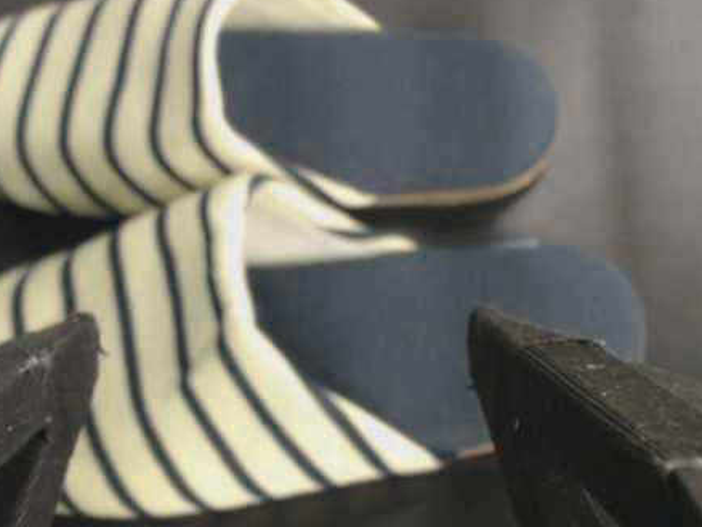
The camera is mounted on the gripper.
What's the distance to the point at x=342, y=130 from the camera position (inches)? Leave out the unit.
16.0
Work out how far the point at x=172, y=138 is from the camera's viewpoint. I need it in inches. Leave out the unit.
14.8
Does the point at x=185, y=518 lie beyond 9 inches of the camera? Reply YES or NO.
YES
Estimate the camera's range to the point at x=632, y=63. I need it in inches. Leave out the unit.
17.3
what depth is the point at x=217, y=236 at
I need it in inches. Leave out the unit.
13.5
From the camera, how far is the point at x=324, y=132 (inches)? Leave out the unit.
16.0
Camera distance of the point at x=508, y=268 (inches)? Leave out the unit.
14.8
